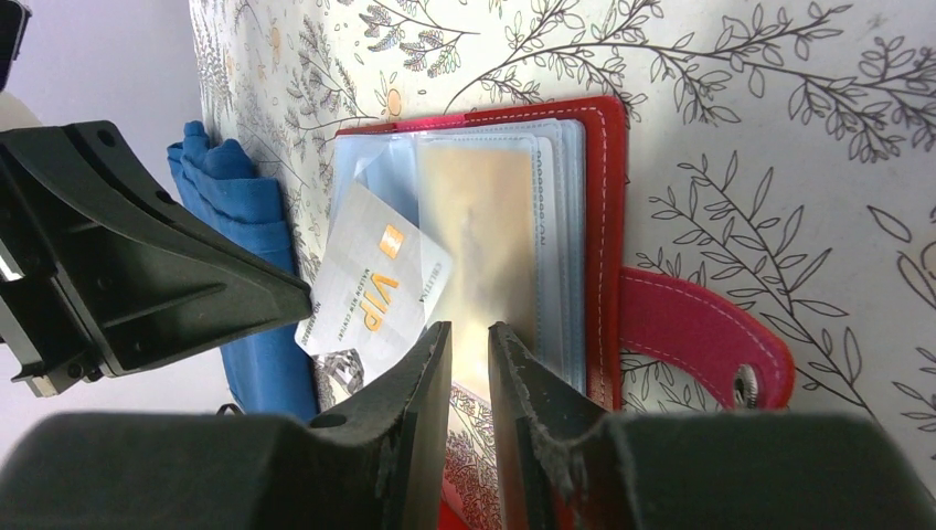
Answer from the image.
- From the middle of the image, which direction, left or right, should a sideways sweep go so that it meets the dark red folding card holder at (655, 315) on its way to the border?
- right
- Of left or right, which half of the picture contains the part of the dark red folding card holder at (655, 315)?
- right
